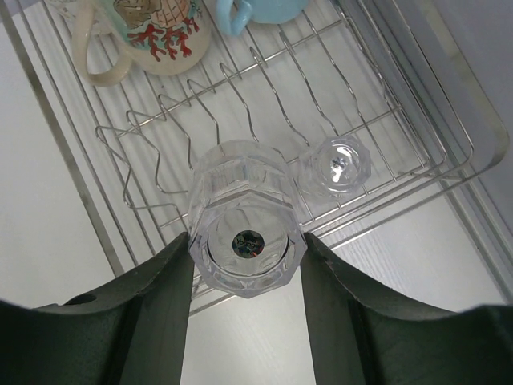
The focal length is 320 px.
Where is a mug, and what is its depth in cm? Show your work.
Pixel: (163, 35)
Edge pixels: (72, 42), (208, 42)
Apparent size = 208 - 72 = 136 px
Actual size ≈ 12.5 cm
Distance from the camera = focal length * actual size / apparent size = 320 * 12.5 / 136 = 29.4 cm
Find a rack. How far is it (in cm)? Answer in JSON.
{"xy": [292, 84], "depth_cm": 34.7}
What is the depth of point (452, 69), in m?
0.252
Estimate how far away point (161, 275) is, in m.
0.092
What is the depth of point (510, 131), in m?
0.236
